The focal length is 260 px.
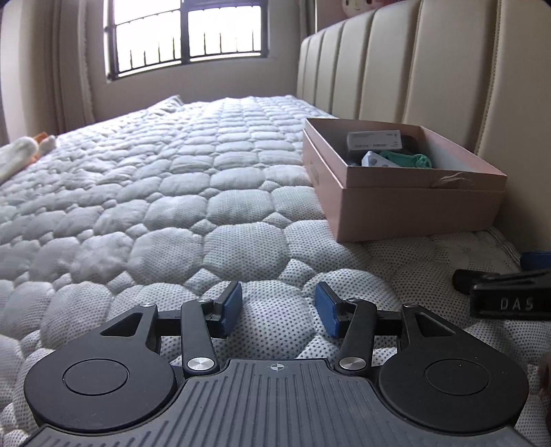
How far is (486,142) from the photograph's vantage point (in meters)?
0.227

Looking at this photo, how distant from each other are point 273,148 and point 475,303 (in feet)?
1.270

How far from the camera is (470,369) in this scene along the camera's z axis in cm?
4.7

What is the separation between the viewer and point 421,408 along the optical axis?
40 mm

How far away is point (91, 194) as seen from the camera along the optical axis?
30.2 cm

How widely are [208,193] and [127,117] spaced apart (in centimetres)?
105.7

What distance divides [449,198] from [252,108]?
31.89 inches

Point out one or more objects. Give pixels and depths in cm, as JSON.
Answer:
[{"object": "grey-white carton", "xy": [375, 140], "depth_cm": 28.9}, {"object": "pink cardboard box", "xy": [406, 203], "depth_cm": 19.4}, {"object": "quilted mattress", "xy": [155, 192], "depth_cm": 30.6}]

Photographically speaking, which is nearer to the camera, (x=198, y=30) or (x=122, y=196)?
(x=122, y=196)

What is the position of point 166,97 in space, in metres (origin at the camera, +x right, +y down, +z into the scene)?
(-0.903, -1.069, 1.793)

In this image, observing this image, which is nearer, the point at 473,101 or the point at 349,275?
the point at 349,275

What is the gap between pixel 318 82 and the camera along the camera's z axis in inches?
33.18

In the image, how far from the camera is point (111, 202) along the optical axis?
28.9 centimetres

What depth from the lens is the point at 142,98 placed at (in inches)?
68.81

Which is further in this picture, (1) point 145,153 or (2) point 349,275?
(1) point 145,153

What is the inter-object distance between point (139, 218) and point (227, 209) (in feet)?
0.324

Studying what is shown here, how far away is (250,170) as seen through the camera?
340 mm

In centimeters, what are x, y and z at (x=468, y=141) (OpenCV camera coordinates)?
(25.8, -11.4, 25.9)
